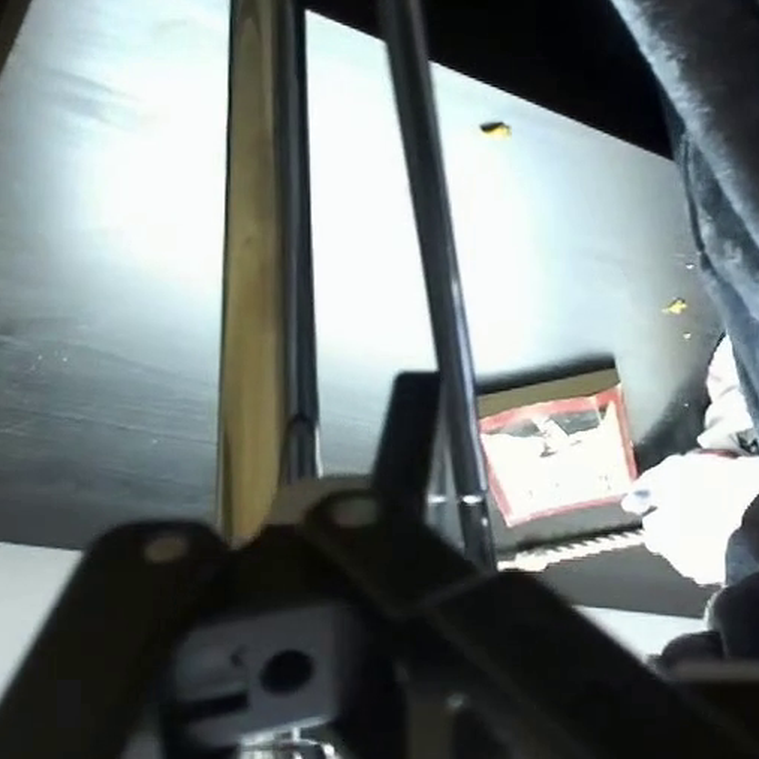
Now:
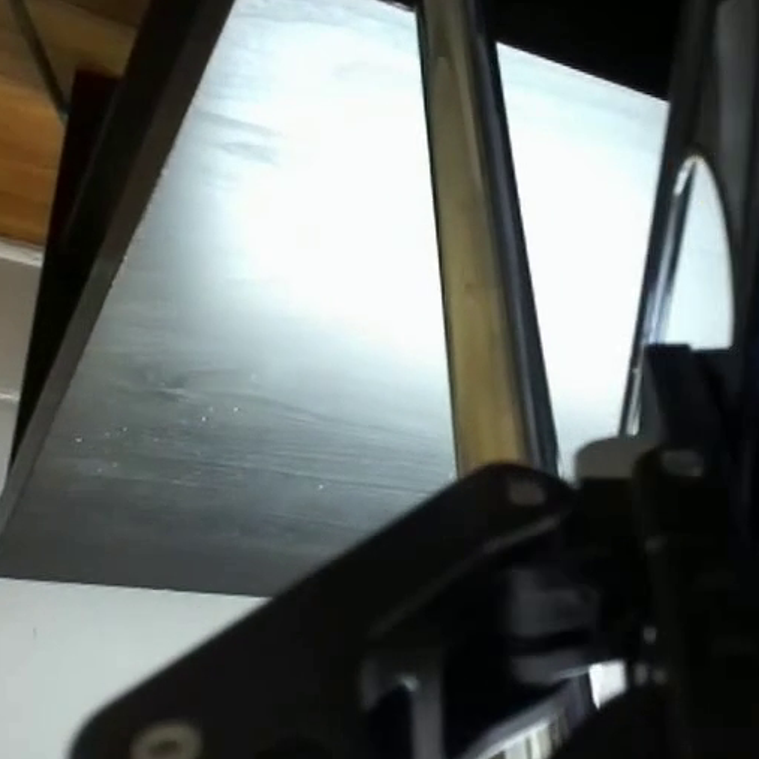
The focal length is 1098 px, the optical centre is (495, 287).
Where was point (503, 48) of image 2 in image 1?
[311, 14]
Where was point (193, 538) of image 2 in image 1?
[24, 489]
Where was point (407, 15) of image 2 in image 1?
out of view
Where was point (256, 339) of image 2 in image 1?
[85, 289]
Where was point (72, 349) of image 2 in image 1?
out of view
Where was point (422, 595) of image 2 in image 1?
on the gripper
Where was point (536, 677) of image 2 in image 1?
on the gripper
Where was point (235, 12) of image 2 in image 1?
out of view
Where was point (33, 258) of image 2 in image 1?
out of view
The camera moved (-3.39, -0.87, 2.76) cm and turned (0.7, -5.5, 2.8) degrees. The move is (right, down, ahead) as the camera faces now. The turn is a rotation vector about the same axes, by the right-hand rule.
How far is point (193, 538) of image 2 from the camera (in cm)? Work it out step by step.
In image 1: (24, 489)
Lens distortion: small
Corrected for the turn = (24, 489) rotated by (-0.7, 5.5, -2.8) degrees = (153, 515)
Parallax in x = 153 - 193 = -40 px
Pixels from centre = 153 - 495 = -342 px
Depth = (focal length · move right - pixels from centre · move ahead) / parallax = (1098 · (-3.39) - (-342) · 2.76) / (-40) = (-3722.22 - (-943.92)) / (-40) = -2778.3 / (-40) = 69.5 cm
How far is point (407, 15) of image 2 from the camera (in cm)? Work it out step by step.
In image 1: out of view, so can't triangulate
Depth by eye ≈ 39.2 cm
